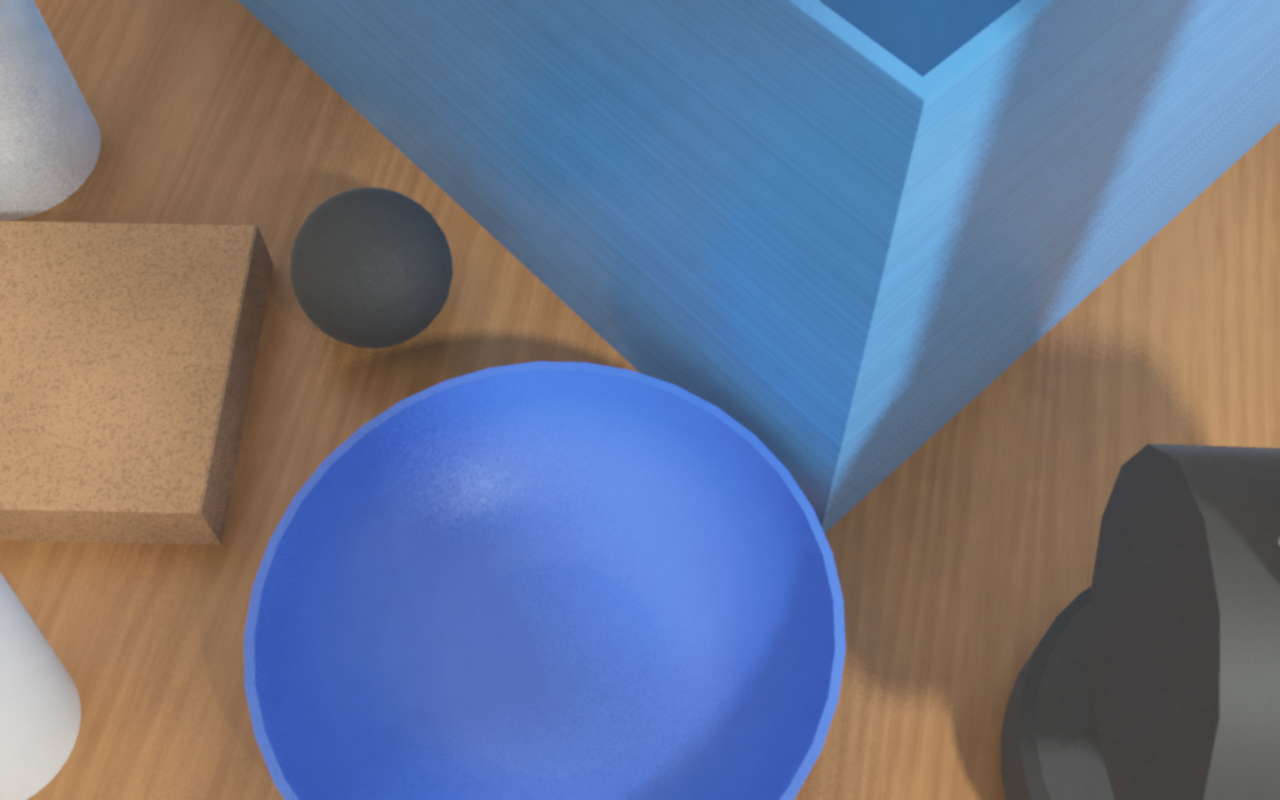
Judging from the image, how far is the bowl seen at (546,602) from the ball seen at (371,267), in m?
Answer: 0.126 m
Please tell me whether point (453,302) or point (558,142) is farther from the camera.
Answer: point (453,302)
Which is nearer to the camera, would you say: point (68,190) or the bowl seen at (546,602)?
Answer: the bowl seen at (546,602)
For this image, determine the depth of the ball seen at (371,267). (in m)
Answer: 0.480 m
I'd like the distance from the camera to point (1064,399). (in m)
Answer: 0.511 m
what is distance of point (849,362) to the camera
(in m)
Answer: 0.390 m
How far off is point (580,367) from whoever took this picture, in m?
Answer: 0.465 m
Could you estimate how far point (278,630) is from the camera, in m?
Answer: 0.434 m
